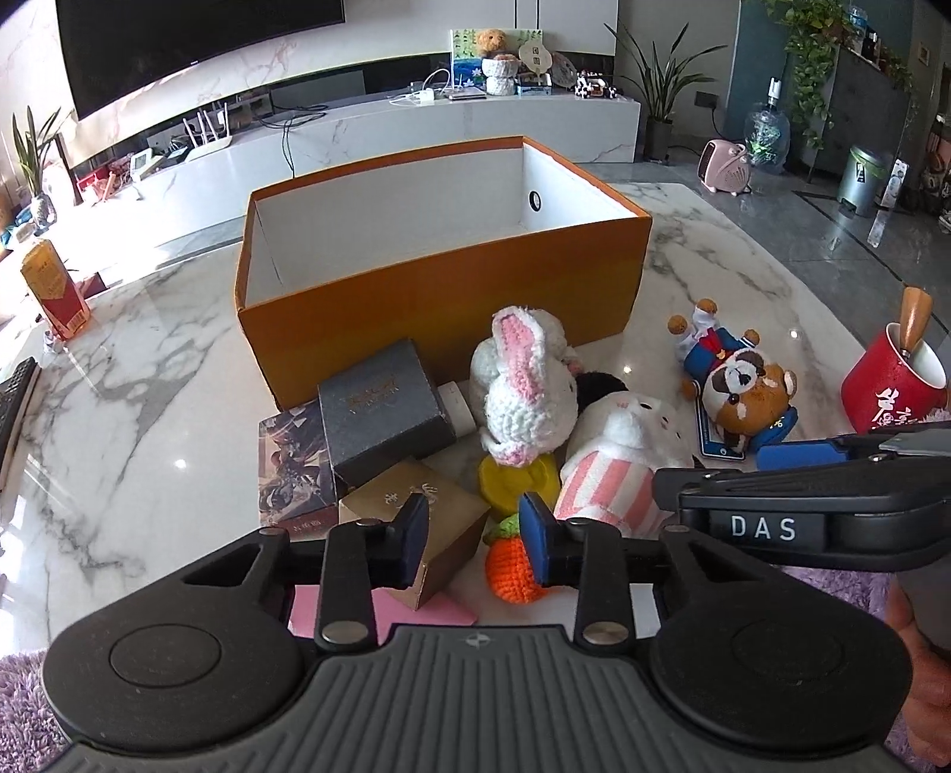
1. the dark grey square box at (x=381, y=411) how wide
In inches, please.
Just about 2.9 inches.
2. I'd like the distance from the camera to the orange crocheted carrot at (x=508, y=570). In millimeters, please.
Approximately 214 millimeters.
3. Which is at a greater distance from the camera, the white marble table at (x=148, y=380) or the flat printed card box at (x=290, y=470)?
Looks like the white marble table.
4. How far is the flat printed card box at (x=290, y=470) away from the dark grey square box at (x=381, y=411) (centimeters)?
About 7.3 centimeters, straight-line.
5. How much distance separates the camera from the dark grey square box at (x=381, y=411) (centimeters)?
Approximately 25.6 centimeters.
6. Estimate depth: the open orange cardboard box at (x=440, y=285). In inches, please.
The open orange cardboard box at (x=440, y=285) sits about 10.8 inches away.
